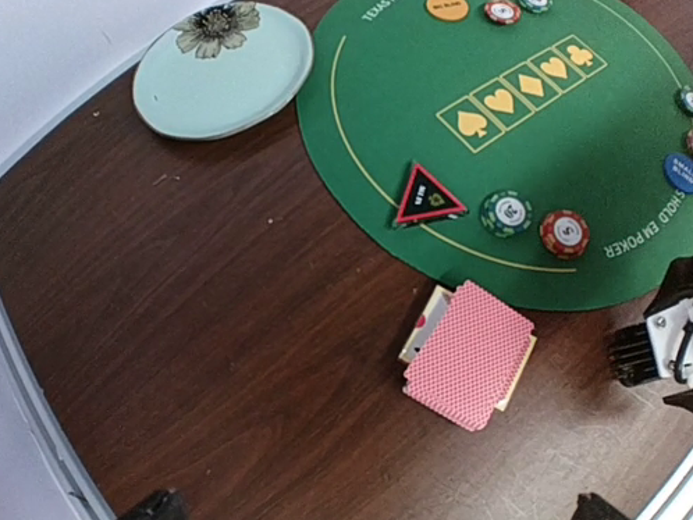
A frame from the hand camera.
Input: What's the z-distance of the spot at pixel (228, 383) from the camera? A rough figure will do.
Output: Roughly 37 cm.
Input: Work out how far the spot at pixel (610, 282) is from the camera's viewpoint. A rough figure will do.
Output: Maybe 37 cm.
Input: Given 20 cm, is the spot at pixel (391, 200) nearer the camera than that?
Output: no
Input: How much distance separates the camera from the spot at pixel (169, 278)? A rough figure will do.
Output: About 40 cm from the camera.
Input: is the spot at pixel (0, 107) closer than 70 cm to the camera
Output: yes
Input: The spot at pixel (309, 50): more than 30 cm from the lens or not?
Output: yes
Input: Need depth of the spot at pixel (53, 328) from the camera. A rough figure will do.
Output: Roughly 39 cm from the viewpoint.
